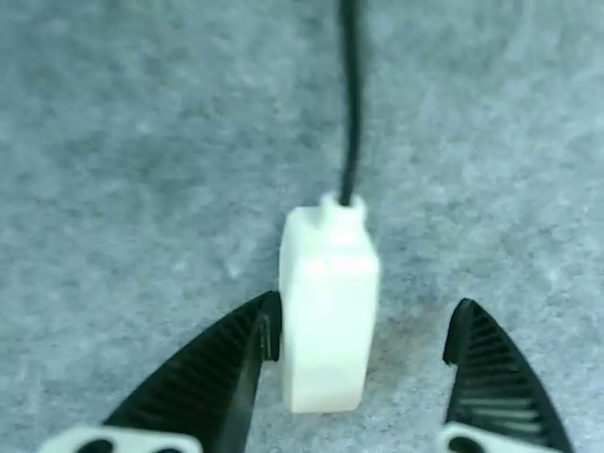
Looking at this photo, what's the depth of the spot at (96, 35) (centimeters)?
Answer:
10.4 centimeters
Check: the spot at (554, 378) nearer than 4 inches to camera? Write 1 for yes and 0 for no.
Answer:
0
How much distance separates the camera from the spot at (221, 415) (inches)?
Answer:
3.3 inches
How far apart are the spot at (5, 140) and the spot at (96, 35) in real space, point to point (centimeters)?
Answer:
4.0 centimeters
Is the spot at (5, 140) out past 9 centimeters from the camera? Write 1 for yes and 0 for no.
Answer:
1
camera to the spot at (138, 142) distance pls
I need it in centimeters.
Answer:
11.5 centimeters
